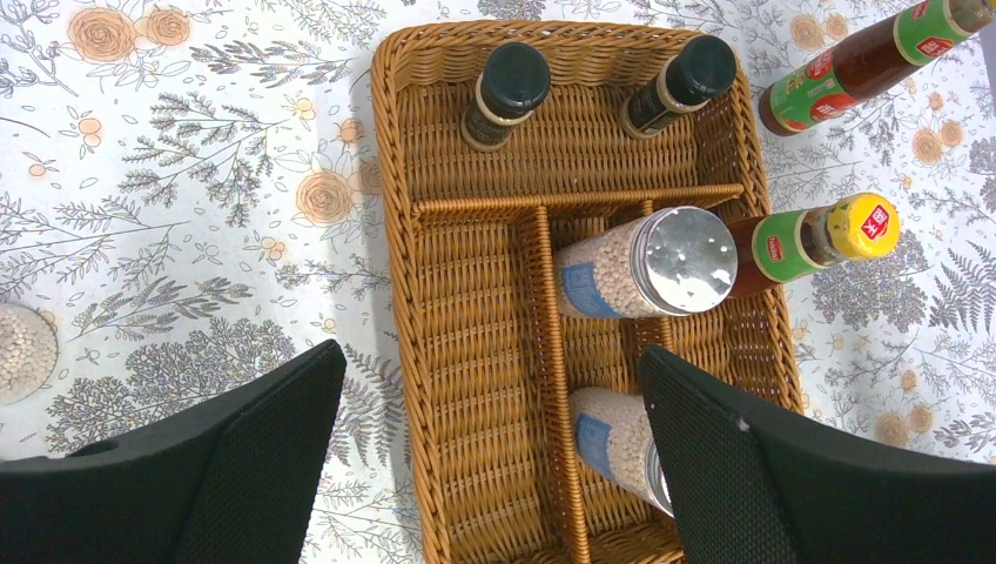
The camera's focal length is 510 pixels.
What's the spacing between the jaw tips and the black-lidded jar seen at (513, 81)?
20.2 cm

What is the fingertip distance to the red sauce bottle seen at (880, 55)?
40.6 cm

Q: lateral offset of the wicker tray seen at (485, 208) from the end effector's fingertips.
0.8 cm left

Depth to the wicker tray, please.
34.3 cm

